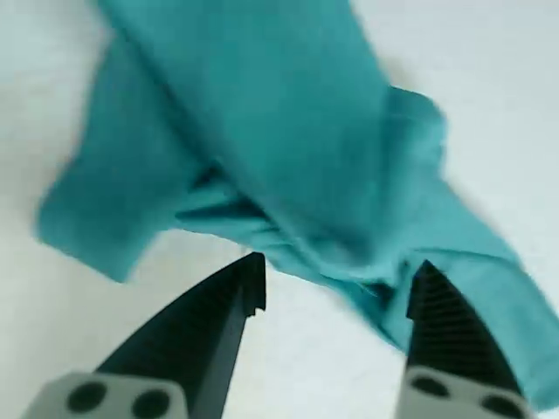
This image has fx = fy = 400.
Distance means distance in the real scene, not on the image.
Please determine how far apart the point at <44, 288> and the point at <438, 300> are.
About 18.0 centimetres
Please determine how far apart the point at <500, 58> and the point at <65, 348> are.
About 29.0 centimetres
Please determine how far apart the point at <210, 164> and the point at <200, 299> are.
About 8.9 centimetres
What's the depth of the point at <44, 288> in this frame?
About 19.4 centimetres
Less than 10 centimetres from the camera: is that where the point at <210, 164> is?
No
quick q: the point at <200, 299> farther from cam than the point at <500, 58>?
No
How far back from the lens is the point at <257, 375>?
About 21.7 centimetres
